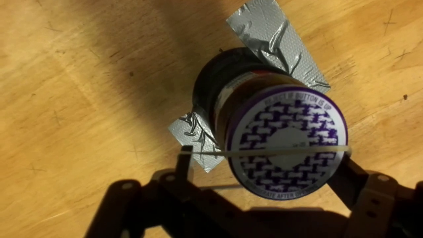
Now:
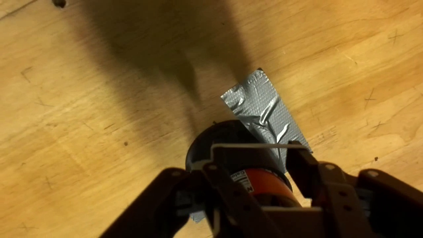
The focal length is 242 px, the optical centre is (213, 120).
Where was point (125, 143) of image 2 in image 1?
[131, 73]
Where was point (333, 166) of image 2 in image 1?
on the gripper
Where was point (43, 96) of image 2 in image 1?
[53, 20]
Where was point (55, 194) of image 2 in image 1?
[62, 131]
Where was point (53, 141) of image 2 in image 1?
[61, 70]
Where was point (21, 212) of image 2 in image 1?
[30, 150]
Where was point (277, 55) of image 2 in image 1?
out of view
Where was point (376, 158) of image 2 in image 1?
[405, 97]
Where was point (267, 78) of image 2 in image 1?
[273, 0]
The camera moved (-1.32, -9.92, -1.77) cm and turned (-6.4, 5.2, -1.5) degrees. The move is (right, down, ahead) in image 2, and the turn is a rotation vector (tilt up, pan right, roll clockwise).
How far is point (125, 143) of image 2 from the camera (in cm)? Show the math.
In image 1: (131, 73)
Lens distortion: small
With the camera's turn undone = (131, 73) rotated by (6.4, -5.2, 1.5) degrees = (104, 39)
Disparity in y = 39 − 143 = -104 px
Pixels from centre = 39 − 120 = -81 px
Depth = (focal length × move down − pixels from centre × move ahead) ÷ disparity = (242 × (-9.92) − (-81) × (-1.77)) ÷ (-104) = (-2400.64 − 143.37) ÷ (-104) = -2544.01 ÷ (-104) = 24.5 cm
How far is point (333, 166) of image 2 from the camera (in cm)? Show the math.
In image 1: it moves with the camera, so can't triangulate
Depth ≈ 12.7 cm
